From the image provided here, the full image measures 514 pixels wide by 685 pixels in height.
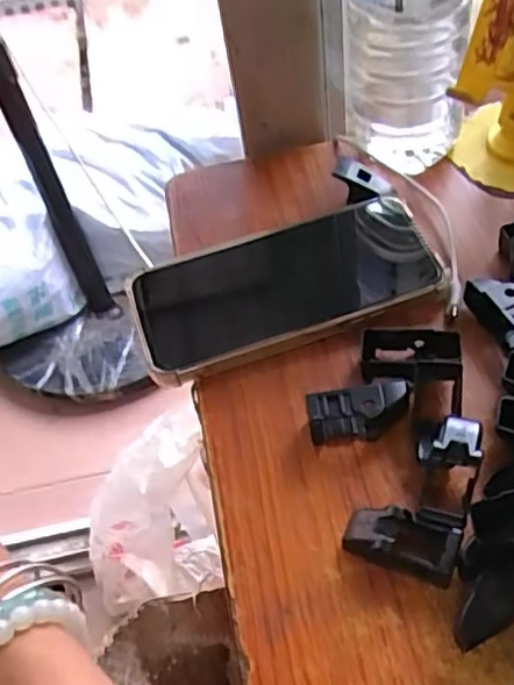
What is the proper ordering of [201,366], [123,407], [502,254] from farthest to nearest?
[123,407] > [502,254] > [201,366]

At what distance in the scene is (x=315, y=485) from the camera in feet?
1.065

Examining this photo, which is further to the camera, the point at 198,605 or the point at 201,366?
the point at 201,366

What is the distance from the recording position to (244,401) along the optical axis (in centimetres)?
36.3

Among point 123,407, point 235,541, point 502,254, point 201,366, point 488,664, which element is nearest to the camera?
point 488,664

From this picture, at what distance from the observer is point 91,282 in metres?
1.180

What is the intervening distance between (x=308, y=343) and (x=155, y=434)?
38.0cm

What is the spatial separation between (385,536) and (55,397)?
2.942 ft

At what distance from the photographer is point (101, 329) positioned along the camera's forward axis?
1.163 metres

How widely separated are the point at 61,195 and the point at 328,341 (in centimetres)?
80.6

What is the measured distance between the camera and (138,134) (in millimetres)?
1182

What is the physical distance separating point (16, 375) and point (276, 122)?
2.526ft

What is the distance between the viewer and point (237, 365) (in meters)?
0.370

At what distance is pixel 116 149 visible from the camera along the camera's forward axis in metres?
1.162

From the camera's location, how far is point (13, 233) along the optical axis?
108.7 cm

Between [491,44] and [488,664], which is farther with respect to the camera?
[491,44]

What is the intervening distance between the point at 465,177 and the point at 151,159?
0.810 m

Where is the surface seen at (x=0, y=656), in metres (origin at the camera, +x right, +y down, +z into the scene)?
(-0.080, 0.099, 0.221)

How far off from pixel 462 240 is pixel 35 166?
76.5 centimetres

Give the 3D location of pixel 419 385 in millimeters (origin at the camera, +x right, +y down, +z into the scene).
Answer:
(81, 22, 341)

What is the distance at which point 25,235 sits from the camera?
1092 millimetres

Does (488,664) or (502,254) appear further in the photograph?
(502,254)

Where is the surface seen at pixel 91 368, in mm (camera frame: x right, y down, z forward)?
(-255, 43, 1117)
